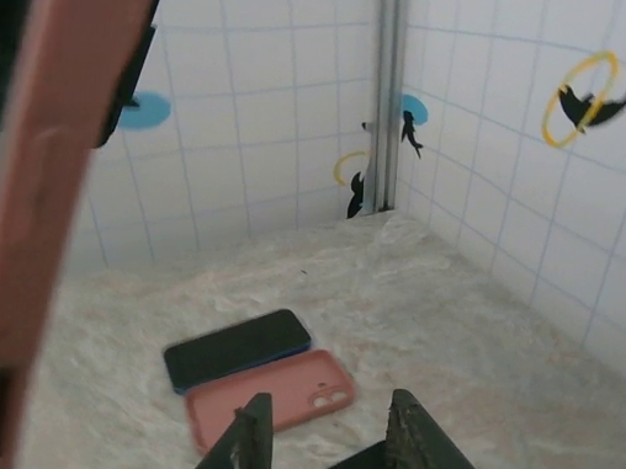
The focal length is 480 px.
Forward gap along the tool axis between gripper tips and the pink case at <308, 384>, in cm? 28.5cm
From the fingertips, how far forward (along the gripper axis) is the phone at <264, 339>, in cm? 34.3cm
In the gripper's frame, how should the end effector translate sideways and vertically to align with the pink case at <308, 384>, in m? 0.019m to the left; 0.254m down
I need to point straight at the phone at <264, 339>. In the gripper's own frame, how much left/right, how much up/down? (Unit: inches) 2.7in to the left; 9.6in down
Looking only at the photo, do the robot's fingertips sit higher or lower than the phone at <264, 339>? lower
